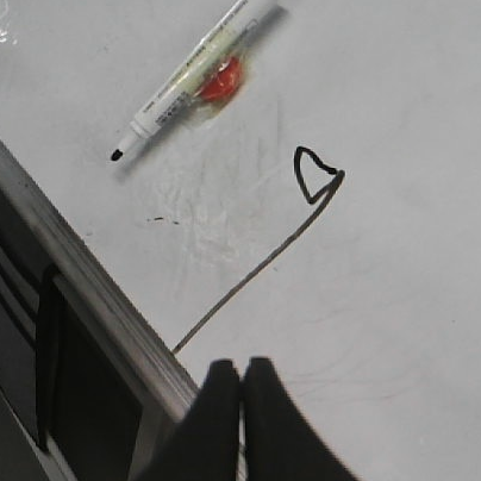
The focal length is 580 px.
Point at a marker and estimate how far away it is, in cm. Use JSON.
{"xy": [258, 0], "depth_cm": 31.5}
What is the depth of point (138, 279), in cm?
32.1
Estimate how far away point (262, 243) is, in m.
0.296
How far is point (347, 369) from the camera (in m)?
0.260
